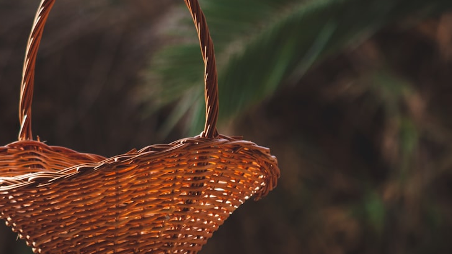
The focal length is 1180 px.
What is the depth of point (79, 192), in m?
1.211
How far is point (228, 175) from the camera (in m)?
1.238
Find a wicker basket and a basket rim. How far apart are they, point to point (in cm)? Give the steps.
Wicker basket: pixel (121, 189), depth ≈ 121.1 cm
Basket rim: pixel (101, 161), depth ≈ 123.2 cm
Difference across the image ≈ 3.6 cm
Depth difference = 123.2 − 121.1 = 2.1 cm
Total distance = √(difference across the image² + depth difference²) = √(3.6² + 2.1²) = 4.2 cm
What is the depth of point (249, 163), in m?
1.248
